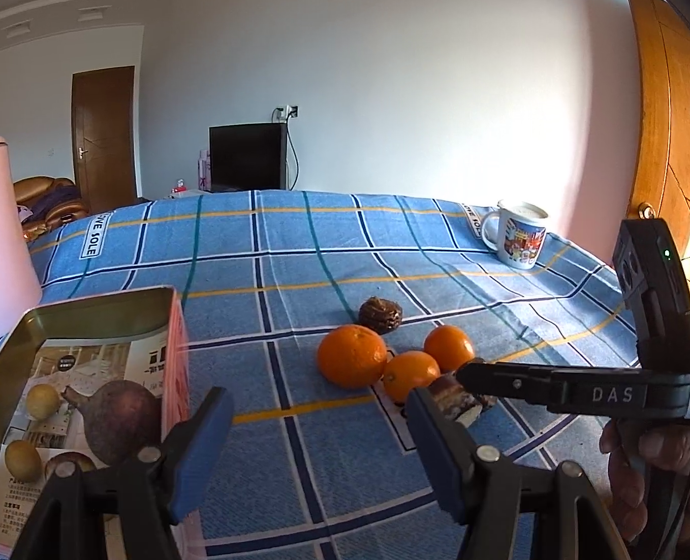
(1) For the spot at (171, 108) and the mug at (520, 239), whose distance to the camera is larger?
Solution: the spot at (171, 108)
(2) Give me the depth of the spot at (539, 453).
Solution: 0.15 meters
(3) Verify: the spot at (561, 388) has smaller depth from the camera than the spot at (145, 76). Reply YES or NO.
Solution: YES
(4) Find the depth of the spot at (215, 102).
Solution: 2.01 meters
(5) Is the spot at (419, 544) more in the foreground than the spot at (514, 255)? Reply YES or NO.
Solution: YES
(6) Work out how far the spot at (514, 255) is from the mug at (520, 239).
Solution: 0.03 meters
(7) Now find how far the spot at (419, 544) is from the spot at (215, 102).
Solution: 2.65 meters
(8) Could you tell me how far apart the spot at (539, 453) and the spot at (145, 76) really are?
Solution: 4.57 meters
